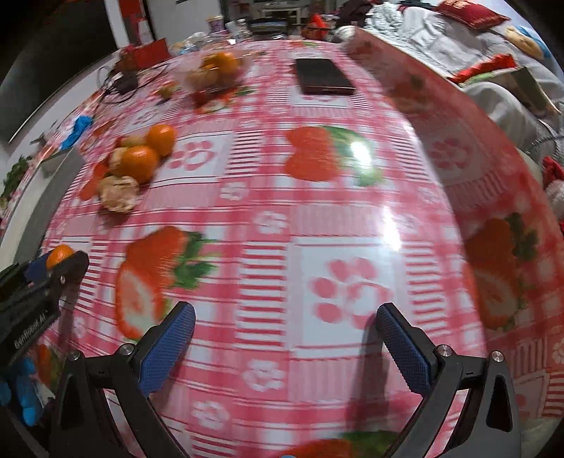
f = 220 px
Distance, the spot at (392,249) to the spot at (392,142)? [m] -> 0.118
How far away does the spot at (392,142) sit from the point where this was shot? [m] -> 0.177
closer one? the spot at (136,350) / the spot at (392,249) -> spot at (136,350)
Relative to the camera, is the spot at (238,267) farther off than the spot at (206,342)? -> yes
